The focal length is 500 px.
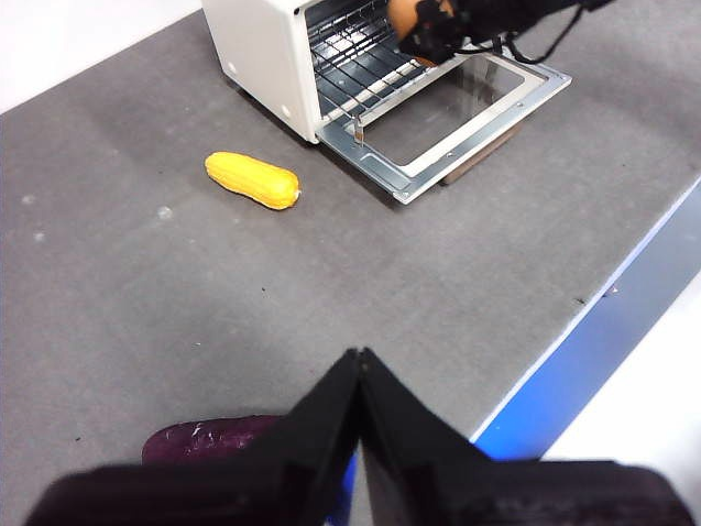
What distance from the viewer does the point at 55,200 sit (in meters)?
0.631

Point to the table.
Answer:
(163, 295)

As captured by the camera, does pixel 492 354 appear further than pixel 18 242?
No

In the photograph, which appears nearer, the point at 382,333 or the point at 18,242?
the point at 382,333

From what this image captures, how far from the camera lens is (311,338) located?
19.76 inches

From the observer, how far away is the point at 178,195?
24.47 inches

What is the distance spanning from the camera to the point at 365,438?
0.111 meters

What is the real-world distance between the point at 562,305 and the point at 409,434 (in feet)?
1.513

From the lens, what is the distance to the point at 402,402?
0.097 m

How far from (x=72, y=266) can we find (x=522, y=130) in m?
0.565

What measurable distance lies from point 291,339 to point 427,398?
0.479ft

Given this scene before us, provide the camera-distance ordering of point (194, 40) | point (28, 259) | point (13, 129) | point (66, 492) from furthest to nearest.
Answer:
point (194, 40)
point (13, 129)
point (28, 259)
point (66, 492)

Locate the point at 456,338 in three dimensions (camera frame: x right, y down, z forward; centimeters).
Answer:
(10.4, 7.4, 49.0)

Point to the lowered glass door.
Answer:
(459, 108)

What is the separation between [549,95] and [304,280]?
0.371m

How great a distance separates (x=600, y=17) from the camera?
0.758 meters

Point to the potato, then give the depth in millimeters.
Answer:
(407,15), 494 millimeters

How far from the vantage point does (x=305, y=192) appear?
60.9 cm

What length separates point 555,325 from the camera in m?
0.489

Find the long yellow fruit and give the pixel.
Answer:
(251, 181)

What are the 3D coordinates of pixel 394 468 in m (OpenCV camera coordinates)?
(0.007, 0.031, 0.077)
